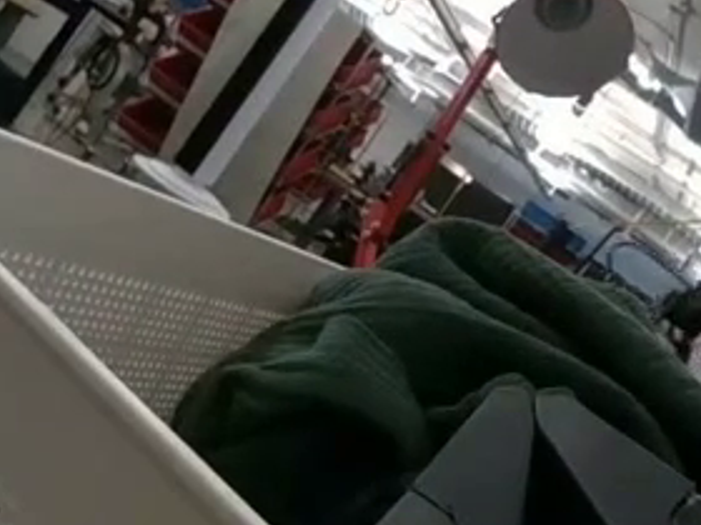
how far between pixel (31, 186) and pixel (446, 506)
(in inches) 7.8 in
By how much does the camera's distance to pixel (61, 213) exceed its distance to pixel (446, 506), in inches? 7.1 in
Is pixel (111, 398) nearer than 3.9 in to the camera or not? no
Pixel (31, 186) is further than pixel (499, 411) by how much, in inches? 5.7 in
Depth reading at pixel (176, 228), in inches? 11.1 in
